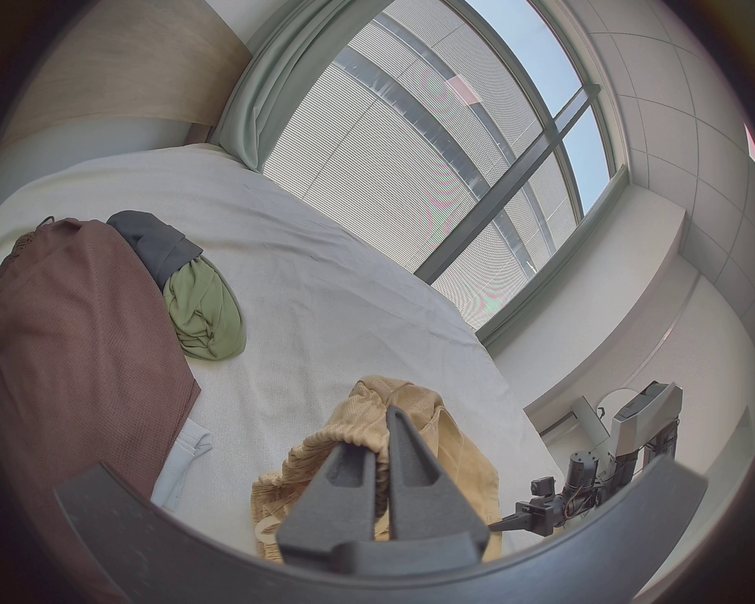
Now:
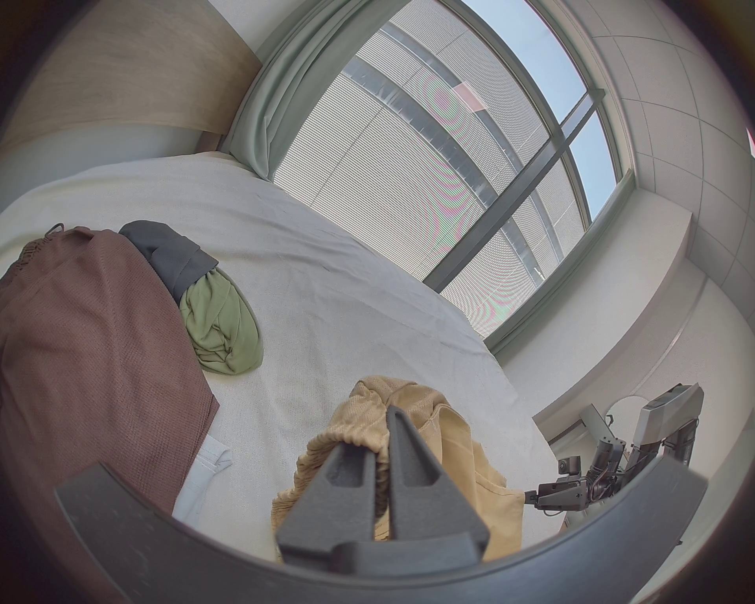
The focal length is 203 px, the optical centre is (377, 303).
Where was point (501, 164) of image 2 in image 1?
[495, 157]
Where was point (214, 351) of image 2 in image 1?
[196, 337]
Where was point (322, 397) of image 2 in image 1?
[305, 384]
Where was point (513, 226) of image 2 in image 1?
[506, 220]
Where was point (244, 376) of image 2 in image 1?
[226, 361]
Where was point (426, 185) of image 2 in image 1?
[417, 177]
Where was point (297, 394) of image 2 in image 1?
[279, 380]
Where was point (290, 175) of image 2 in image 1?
[281, 166]
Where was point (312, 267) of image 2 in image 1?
[299, 257]
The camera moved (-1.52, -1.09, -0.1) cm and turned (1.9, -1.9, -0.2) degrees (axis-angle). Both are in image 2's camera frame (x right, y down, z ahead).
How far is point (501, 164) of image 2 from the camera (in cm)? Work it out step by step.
Same point in image 1: (495, 157)
Lens distortion: too large to triangulate
Estimated depth ≈ 112.1 cm
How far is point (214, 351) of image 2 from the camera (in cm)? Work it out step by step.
Same point in image 1: (196, 337)
Lens distortion: too large to triangulate
Estimated depth ≈ 19.0 cm
